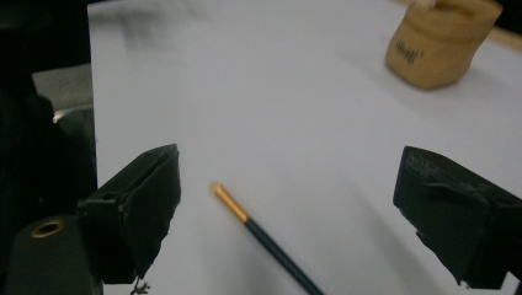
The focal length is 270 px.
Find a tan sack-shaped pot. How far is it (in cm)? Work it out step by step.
Position in the image: (438, 47)
Endpoints: (404, 17), (473, 53)
Size in the image = sqrt((473 - 404)^2 + (53 - 17)^2) = 78 px
Actual size: about 7.4 cm
Depth = focal length * actual size / size in the image = 270 * 7.4 / 78 = 25.6 cm
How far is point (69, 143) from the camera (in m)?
0.29
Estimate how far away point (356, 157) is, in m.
0.23
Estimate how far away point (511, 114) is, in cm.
25.9
